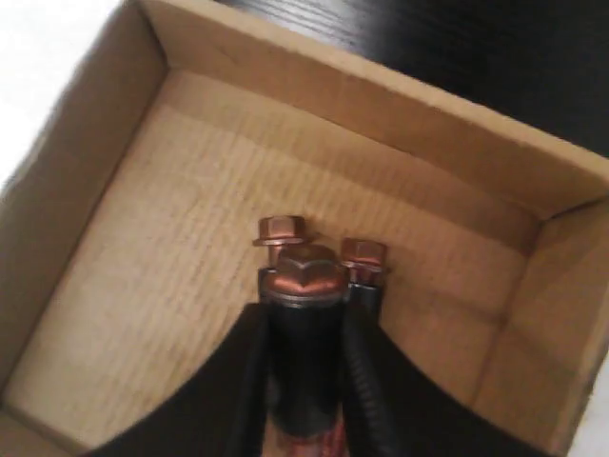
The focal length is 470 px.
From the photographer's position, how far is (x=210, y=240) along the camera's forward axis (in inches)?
6.63

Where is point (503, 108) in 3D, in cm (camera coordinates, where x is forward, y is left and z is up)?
(17.7, -7.4, 3.7)

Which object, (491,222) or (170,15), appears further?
(491,222)

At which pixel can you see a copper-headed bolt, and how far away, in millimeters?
[304, 274], 107 millimeters

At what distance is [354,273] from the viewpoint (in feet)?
0.50

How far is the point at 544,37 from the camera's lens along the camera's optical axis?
0.591 feet

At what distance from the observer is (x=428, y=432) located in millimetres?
66

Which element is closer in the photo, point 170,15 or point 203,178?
point 170,15

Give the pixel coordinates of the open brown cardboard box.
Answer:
(333, 90)

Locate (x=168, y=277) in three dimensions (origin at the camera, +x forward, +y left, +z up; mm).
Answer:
(167, 49, -25)

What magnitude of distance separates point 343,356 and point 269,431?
67 millimetres

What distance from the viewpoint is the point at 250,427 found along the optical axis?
3.20 inches

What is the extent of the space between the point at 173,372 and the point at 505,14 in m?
0.18

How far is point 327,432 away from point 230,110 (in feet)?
0.37

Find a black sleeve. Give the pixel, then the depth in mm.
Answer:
(304, 382), 109 mm

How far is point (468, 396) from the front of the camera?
159 millimetres

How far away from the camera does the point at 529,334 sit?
0.15 meters

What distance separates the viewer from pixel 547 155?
0.440 feet

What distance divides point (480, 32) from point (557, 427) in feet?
0.45

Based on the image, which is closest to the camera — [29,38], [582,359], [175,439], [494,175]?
[175,439]
